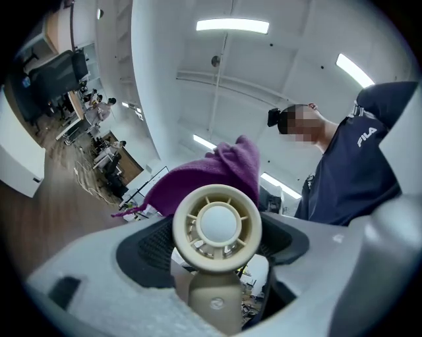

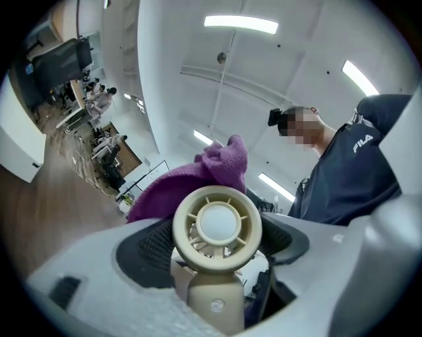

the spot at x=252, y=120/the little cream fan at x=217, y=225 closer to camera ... the little cream fan at x=217, y=225
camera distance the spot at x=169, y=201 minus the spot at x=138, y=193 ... -7.2 feet
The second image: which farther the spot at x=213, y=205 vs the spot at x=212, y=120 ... the spot at x=212, y=120
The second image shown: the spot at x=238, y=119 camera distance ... 8.0 feet
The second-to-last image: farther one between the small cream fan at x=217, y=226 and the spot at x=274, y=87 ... the spot at x=274, y=87
